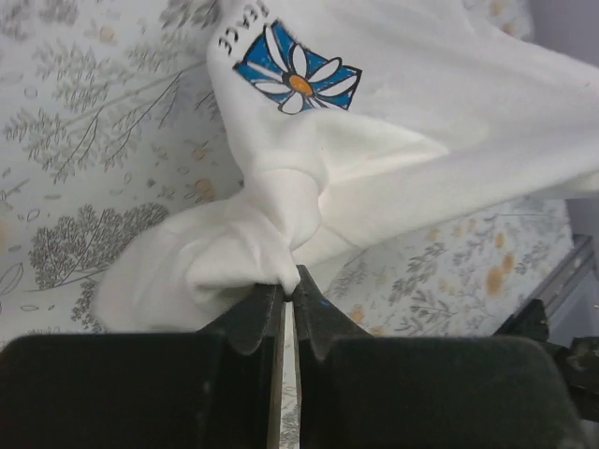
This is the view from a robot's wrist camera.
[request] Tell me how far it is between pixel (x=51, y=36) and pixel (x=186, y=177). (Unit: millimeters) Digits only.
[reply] 117
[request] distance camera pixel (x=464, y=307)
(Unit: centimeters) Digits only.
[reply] 45.1
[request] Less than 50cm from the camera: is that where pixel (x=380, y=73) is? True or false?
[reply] true
